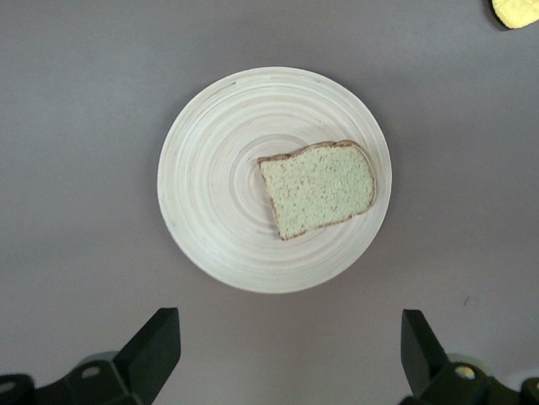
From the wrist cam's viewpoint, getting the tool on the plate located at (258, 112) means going up.
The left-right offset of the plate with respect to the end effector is 6.2cm to the left.
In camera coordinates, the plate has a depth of 48.0cm.
